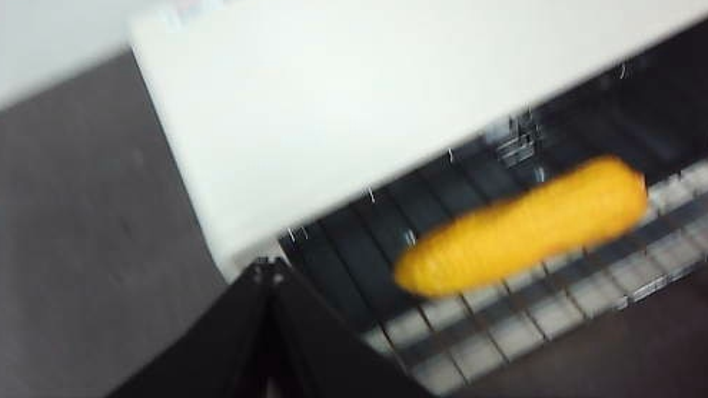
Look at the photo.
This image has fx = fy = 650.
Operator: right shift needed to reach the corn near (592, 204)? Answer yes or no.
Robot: Yes.
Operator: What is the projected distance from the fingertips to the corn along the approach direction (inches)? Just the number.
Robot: 8.5
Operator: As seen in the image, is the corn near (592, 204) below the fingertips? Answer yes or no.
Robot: No.
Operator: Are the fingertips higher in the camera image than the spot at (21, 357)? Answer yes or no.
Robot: Yes.
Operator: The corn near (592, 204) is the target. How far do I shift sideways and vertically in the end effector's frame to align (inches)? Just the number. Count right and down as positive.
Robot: 6.9, 3.2
